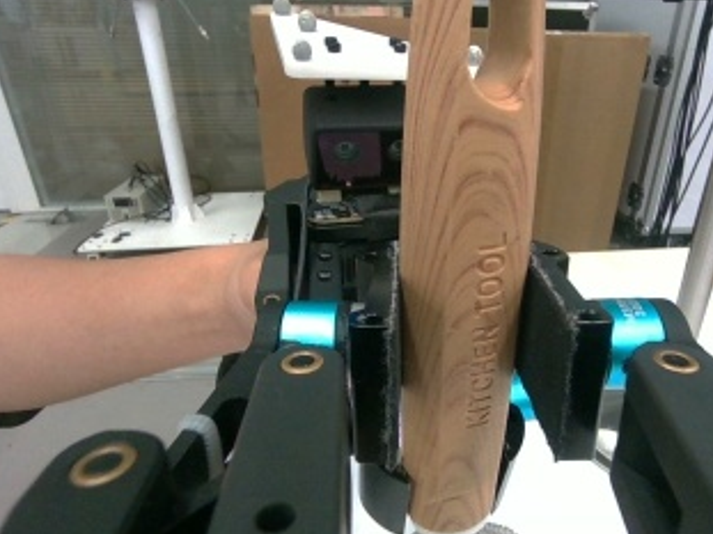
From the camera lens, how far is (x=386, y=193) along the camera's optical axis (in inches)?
7.61

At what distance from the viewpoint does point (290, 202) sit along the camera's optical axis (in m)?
0.19

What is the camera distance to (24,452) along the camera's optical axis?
1.37 meters

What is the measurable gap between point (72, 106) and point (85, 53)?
25.8 cm

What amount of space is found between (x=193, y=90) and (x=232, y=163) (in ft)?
1.32

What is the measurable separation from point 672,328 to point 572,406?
2.1 cm

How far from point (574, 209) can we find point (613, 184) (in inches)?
7.07

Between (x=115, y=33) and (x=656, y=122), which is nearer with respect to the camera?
(x=656, y=122)

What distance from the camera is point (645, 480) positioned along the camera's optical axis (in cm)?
6.8

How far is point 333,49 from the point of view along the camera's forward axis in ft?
0.55

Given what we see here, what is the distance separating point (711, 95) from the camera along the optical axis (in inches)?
54.92

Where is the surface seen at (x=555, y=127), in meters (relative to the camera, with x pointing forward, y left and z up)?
(1.770, -0.738, 0.517)

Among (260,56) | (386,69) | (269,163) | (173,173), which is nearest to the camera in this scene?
(386,69)

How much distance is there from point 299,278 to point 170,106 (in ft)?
7.09

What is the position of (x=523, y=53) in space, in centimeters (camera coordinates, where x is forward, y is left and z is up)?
(7.7, -2.7, 3.4)

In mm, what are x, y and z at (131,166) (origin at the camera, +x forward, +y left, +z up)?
(2594, 1110, 504)

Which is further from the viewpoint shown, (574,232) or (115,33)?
(115,33)

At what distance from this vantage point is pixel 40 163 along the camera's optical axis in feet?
8.51

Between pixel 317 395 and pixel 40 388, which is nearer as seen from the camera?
pixel 317 395

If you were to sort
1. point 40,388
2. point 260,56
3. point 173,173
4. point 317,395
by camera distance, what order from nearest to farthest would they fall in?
point 317,395
point 40,388
point 260,56
point 173,173

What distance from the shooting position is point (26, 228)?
2.51 m

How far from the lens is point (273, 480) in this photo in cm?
5.1

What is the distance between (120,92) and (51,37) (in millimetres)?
337
